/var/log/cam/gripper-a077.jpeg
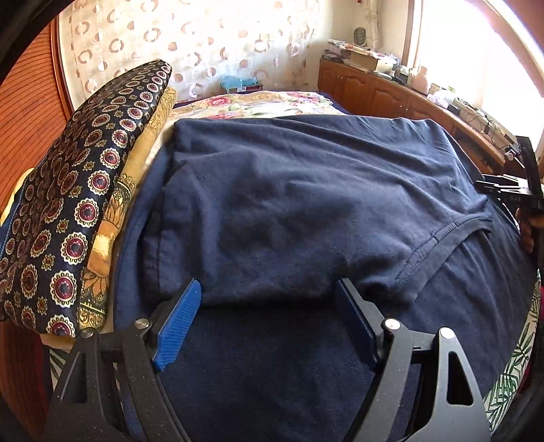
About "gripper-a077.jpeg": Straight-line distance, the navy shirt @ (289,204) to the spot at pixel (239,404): 12.7 centimetres.
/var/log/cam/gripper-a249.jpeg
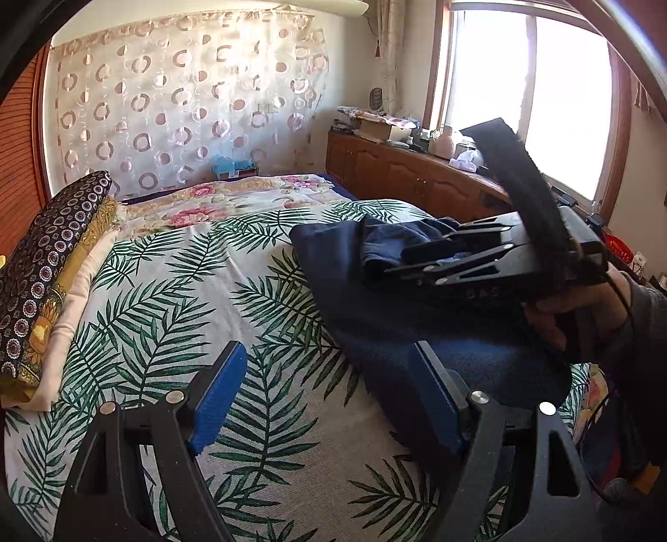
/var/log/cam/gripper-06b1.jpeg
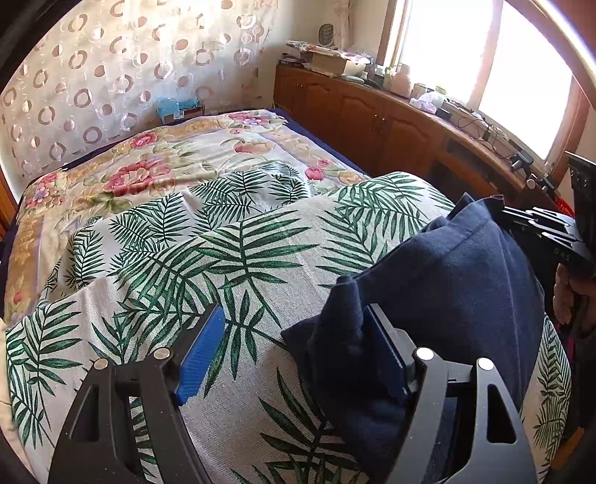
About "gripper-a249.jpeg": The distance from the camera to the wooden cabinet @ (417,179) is 137.1 centimetres.
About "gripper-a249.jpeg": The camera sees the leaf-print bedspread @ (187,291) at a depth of 22.0 centimetres.
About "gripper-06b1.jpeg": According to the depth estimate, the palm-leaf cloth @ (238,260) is 15.3 centimetres from the camera.
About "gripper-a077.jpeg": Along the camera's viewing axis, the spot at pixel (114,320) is 9.1 centimetres out.
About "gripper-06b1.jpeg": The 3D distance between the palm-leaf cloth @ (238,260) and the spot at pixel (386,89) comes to 156.7 centimetres.
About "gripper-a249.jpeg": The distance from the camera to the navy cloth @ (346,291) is 23.1 centimetres.
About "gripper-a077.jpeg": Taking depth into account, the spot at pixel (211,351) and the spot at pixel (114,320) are 6.2 centimetres apart.
